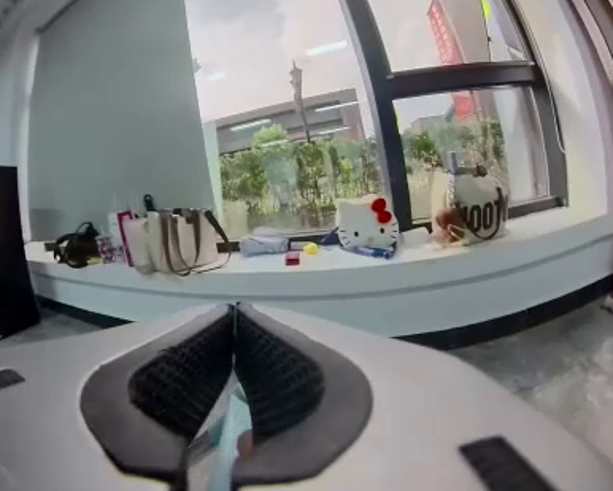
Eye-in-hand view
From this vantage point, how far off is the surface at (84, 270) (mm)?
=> About 1030 mm
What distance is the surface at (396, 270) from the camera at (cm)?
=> About 86.4 cm
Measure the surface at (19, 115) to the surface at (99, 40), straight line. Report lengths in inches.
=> About 42.2 in
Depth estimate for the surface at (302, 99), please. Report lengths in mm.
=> About 1023 mm
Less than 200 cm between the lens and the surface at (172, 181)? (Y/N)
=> Y
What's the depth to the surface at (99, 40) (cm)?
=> About 81.4 cm
